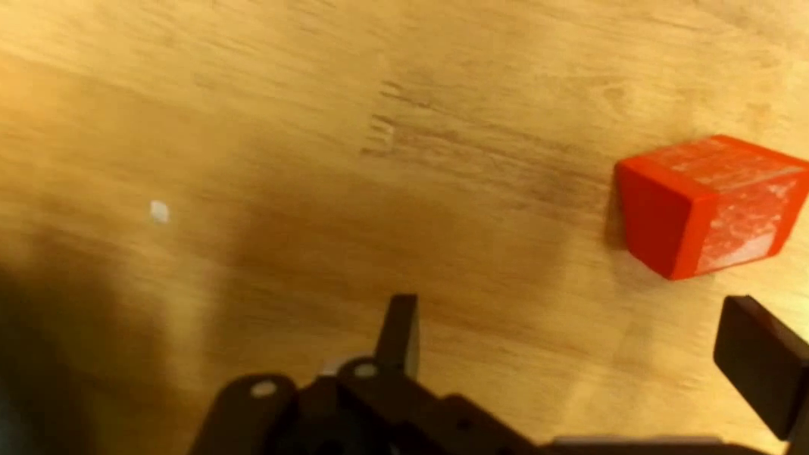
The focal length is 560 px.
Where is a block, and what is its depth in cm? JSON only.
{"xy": [712, 207], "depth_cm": 14.9}
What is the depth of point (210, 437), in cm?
9.2
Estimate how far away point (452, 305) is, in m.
0.17
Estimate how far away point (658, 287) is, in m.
0.19
